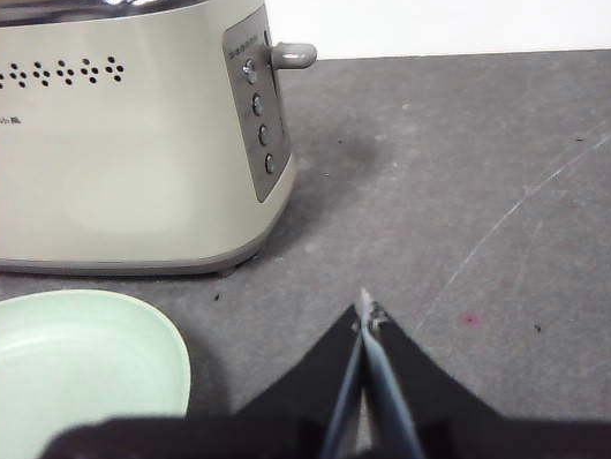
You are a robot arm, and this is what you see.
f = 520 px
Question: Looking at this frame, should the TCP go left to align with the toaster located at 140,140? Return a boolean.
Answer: True

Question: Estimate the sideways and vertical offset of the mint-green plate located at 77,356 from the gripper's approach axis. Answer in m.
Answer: Go 0.162 meters to the left and 0.109 meters down.

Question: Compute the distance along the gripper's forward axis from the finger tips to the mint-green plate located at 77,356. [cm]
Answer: Approx. 13.2 centimeters.

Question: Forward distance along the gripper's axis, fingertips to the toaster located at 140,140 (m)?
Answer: The toaster located at 140,140 is 0.169 meters ahead.

